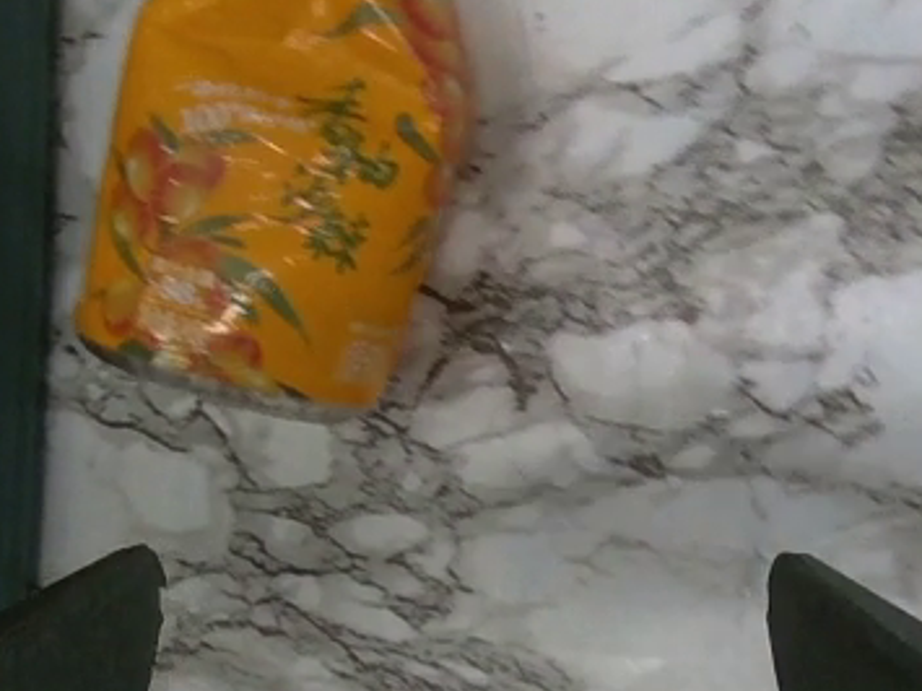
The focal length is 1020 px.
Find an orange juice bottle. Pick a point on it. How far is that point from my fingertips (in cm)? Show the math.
Where the fingertips would meet: pixel (463, 576), depth ≈ 14.9 cm
Orange juice bottle: pixel (289, 136), depth ≈ 18.1 cm
Ahead = object depth - fingertip depth = 18.1 - 14.9 = 3.2 cm
Right of the fingertips ≈ -3.3 cm
Down from the fingertips ≈ -7.4 cm
Distance = √(ahead² + right² + down²) = √(3.2² + (-3.3)² + (-7.4)²) = 8.7 cm
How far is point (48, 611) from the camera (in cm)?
11.6
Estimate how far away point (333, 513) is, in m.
0.25
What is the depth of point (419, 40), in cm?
18.7
